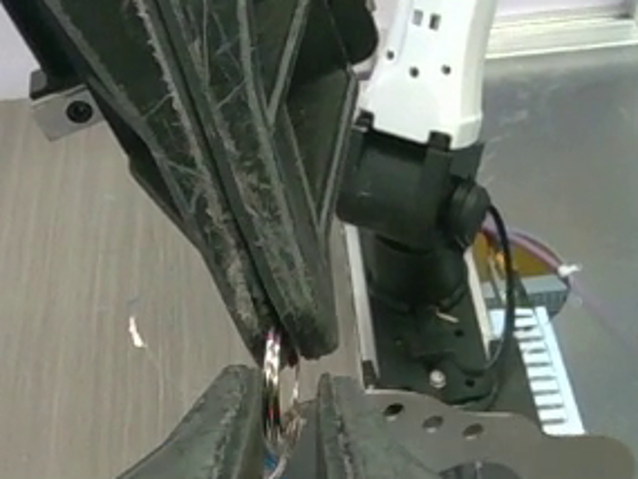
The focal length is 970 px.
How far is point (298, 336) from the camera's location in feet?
0.493

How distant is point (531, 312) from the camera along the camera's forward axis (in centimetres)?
65.7

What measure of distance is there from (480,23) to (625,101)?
0.320 m

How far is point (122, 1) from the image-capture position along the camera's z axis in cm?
15.5

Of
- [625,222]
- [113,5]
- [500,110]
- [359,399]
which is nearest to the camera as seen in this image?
[359,399]

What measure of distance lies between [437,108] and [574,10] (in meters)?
0.403

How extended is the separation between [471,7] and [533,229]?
233mm

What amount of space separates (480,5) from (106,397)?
0.338 metres

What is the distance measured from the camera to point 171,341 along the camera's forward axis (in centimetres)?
65.8

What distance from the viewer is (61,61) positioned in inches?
7.24

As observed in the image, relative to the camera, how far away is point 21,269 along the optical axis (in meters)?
0.715

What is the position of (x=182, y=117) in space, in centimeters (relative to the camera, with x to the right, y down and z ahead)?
(-2.2, -1.9, 15.4)

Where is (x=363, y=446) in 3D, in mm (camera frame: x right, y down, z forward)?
(5, 23, 107)

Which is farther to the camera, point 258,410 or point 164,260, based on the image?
point 164,260

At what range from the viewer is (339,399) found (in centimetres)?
12.5

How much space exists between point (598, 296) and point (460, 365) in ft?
0.386

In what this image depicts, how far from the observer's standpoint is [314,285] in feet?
0.500

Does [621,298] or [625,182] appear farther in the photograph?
[625,182]

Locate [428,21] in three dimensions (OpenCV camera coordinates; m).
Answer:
(0.060, -0.119, 0.533)

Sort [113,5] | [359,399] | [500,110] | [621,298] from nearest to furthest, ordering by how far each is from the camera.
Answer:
1. [359,399]
2. [113,5]
3. [621,298]
4. [500,110]

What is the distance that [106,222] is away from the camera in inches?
29.32

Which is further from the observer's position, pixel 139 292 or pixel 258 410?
pixel 139 292

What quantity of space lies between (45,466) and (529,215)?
0.383 metres
